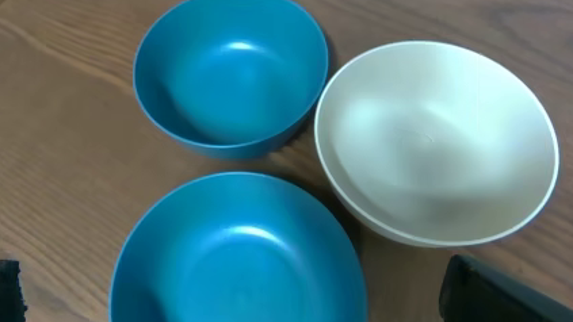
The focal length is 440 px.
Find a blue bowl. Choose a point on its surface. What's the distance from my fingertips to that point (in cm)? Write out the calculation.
Where the fingertips would meet: at (218, 282), depth ~ 9.5 cm
Blue bowl: at (239, 295), depth ~ 33.9 cm
Ahead = object depth - fingertip depth = 33.9 - 9.5 = 24.4 cm
Right of the fingertips ~ 1.3 cm
Down from the fingertips ~ 9.7 cm
Straight-line distance = sqrt(ahead**2 + right**2 + down**2) = sqrt(24.4**2 + 1.3**2 + 9.7**2) = 26.3 cm
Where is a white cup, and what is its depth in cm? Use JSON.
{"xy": [438, 146], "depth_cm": 38.3}
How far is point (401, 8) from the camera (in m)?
0.464
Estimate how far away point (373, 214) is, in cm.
35.1
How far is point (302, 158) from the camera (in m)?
0.394
